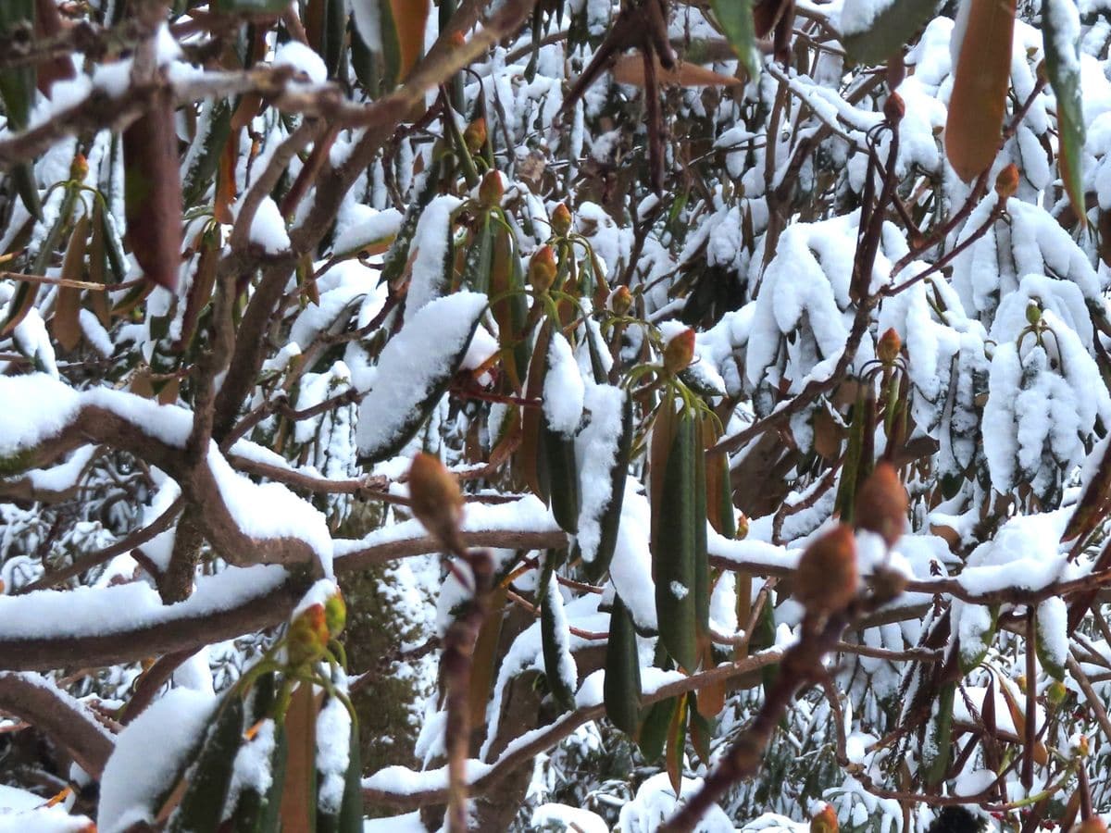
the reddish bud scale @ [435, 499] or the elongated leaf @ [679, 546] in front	The reddish bud scale
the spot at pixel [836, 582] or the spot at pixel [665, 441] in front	The spot at pixel [836, 582]
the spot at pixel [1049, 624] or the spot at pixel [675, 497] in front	The spot at pixel [675, 497]
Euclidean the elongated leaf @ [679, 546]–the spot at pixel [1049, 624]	34 cm
